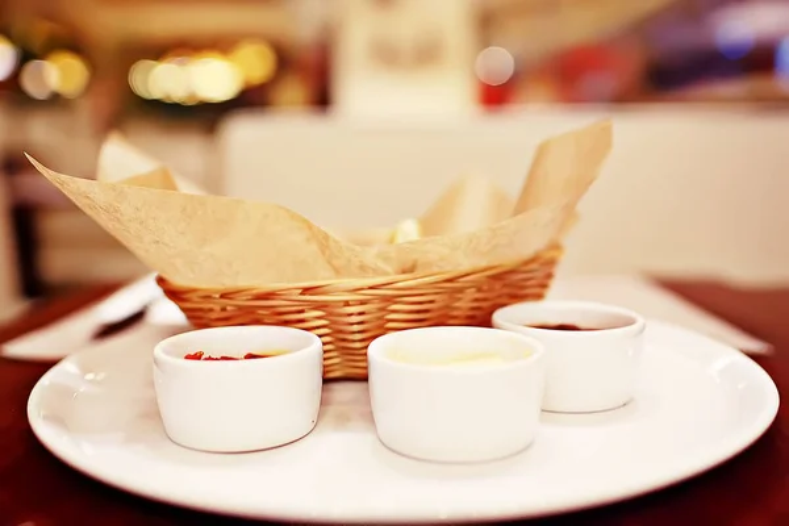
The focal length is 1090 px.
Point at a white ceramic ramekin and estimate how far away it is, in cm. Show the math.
Pixel: (455, 392)
Endpoints: (370, 389), (541, 395)
Span in the image = √((541 - 370)² + (395 - 389)²) = 171 px
Real span ≈ 6.8 cm
Distance = focal length · real span / span in the image = 1090 · 6.8 / 171 = 43.3 cm
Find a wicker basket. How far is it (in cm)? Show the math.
Pixel: (371, 304)
Endpoints: (190, 320), (549, 284)
Span in the image = √((549 - 190)² + (320 - 284)²) = 361 px
Real span ≈ 16.9 cm
Distance = focal length · real span / span in the image = 1090 · 16.9 / 361 = 51.0 cm
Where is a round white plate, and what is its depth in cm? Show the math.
Pixel: (396, 487)
Endpoints: (54, 450), (769, 424)
Span in the image = √((769 - 54)² + (450 - 424)²) = 715 px
Real span ≈ 28.7 cm
Distance = focal length · real span / span in the image = 1090 · 28.7 / 715 = 43.8 cm
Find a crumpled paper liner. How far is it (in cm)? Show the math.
Pixel: (316, 251)
Endpoints: (63, 192), (572, 212)
Span in the image = √((572 - 63)² + (212 - 192)²) = 509 px
Real span ≈ 23.9 cm
Distance = focal length · real span / span in the image = 1090 · 23.9 / 509 = 51.2 cm
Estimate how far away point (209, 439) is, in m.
0.44
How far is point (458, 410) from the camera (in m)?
0.43
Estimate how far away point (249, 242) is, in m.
0.50
